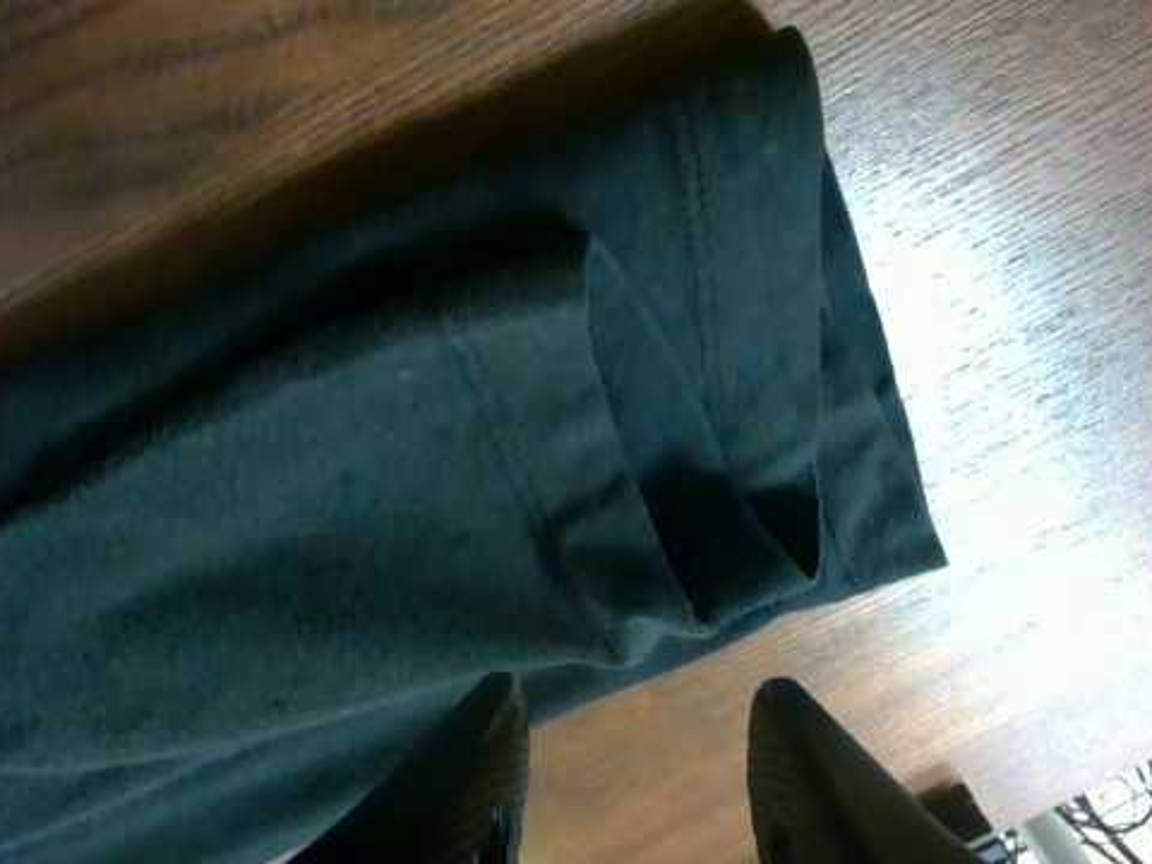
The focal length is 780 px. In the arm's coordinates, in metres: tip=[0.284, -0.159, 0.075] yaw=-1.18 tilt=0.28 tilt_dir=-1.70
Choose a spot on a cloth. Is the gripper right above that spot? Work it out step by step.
Cloth: at (507, 445)
Spot straight below the gripper: (549, 414)
Error right in the picture ≈ -0.008 m
Error up in the picture ≈ -0.006 m
Picture right, in the arm's axes = (cos(yaw), sin(yaw)) = (cos(-1.18), sin(-1.18)) = (0.381, -0.925)
Picture up, in the arm's axes = (-sin(yaw), cos(yaw)) = (0.925, 0.381)
Move = error right × picture right + error up × picture up = -0.008 × (0.381, -0.925) + (-0.006) × (0.925, 0.381) = (-0.009, 0.005) m
New position = tip + move = (0.284, -0.159) + (-0.009, 0.005) = (0.275, -0.154) m
Length of the move = √((-0.009)² + 0.005²) = 0.010 m
Lined up (within 0.02 m)? 0.010 < 0.02, so yes
